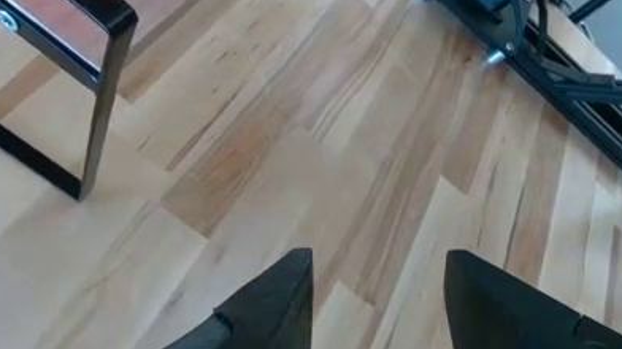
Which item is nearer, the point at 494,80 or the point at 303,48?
the point at 303,48

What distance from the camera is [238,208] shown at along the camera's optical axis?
343 millimetres

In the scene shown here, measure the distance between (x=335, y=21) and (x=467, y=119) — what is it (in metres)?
0.158

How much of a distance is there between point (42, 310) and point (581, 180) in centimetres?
52.1

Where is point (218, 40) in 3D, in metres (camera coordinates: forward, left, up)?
(0.390, 0.069, 0.100)

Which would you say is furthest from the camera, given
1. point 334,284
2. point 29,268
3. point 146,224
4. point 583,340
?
point 334,284

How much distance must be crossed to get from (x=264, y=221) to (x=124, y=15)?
0.697 feet

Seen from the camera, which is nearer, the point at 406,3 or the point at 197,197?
the point at 197,197

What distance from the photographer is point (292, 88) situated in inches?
15.96

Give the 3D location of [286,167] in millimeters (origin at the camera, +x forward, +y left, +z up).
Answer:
(373, 17, 5)

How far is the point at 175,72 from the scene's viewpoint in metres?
0.362

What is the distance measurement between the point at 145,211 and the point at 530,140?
400 millimetres

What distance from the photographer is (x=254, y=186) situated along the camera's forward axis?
35.5 centimetres

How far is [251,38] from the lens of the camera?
1.333 feet

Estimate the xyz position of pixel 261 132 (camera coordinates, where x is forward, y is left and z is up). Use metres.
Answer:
(0.375, 0.036, 0.030)

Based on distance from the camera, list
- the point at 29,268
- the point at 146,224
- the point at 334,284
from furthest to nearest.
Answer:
the point at 334,284 → the point at 146,224 → the point at 29,268

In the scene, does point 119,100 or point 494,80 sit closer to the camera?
point 119,100

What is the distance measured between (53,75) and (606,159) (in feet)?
1.891

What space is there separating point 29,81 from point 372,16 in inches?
11.75

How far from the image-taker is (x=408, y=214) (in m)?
0.410

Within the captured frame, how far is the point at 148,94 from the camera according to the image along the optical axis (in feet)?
1.134

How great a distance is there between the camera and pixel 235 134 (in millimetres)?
365

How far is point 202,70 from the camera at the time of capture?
37.3 cm
